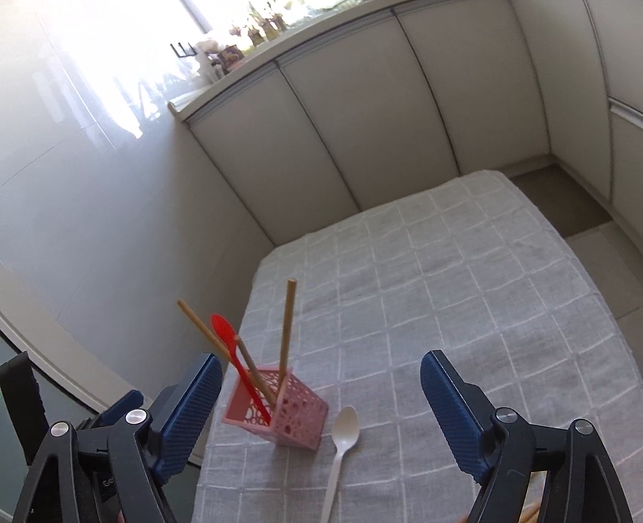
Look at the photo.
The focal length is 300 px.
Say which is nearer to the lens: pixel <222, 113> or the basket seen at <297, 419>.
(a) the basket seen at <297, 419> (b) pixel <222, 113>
(a)
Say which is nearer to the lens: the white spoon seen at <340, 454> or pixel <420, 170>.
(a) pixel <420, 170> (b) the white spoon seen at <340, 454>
(b)
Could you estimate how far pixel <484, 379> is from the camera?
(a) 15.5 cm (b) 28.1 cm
(b)
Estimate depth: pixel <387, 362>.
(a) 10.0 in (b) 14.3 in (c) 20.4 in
(b)
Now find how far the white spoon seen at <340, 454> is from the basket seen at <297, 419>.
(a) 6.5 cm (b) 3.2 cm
(a)
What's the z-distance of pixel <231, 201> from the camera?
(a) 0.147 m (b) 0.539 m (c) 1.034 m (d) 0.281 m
(c)
